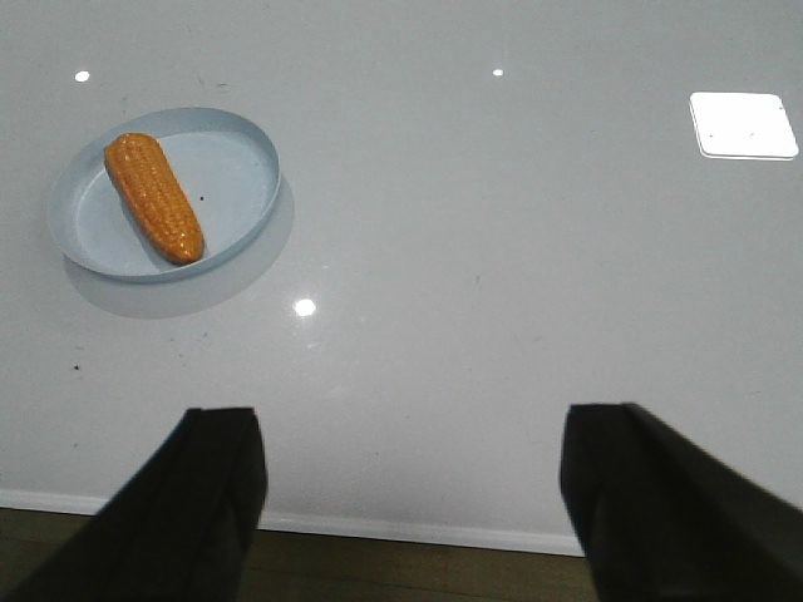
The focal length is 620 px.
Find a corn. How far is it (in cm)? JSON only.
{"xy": [138, 166], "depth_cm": 48.0}
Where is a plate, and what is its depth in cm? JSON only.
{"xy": [223, 159], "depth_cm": 53.6}
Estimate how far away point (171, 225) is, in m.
0.455
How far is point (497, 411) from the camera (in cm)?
39.7
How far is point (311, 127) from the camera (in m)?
0.557
